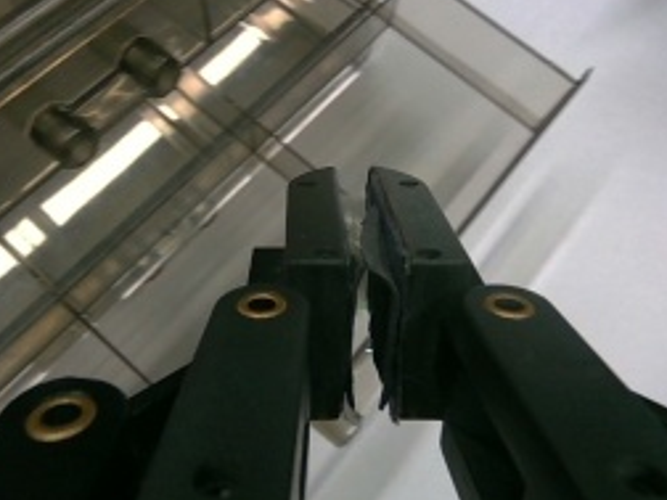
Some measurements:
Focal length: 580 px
Operator: How much deeper does the spot at pixel (575,1) sit in the image than the spot at pixel (250,6) in cm? Roughly is fine.
Robot: 11 cm
Operator: Depth order question: does the spot at pixel (86,374) come after the spot at pixel (419,136) going away from the camera?
Robot: No
Operator: How far away does the spot at pixel (152,255) sit from the point where this was shot in cm? Roughly is fine.
Robot: 19 cm
